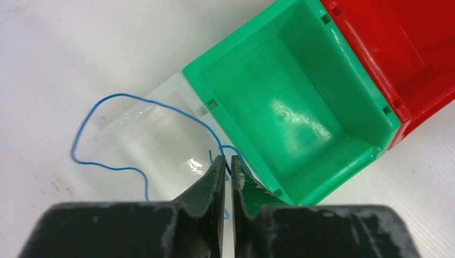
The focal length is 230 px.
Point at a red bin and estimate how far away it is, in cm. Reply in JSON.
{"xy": [398, 32], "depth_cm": 25.9}
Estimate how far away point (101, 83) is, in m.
0.248
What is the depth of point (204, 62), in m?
0.176
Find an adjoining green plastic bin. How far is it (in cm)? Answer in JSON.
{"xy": [280, 80], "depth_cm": 25.7}
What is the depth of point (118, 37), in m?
0.246
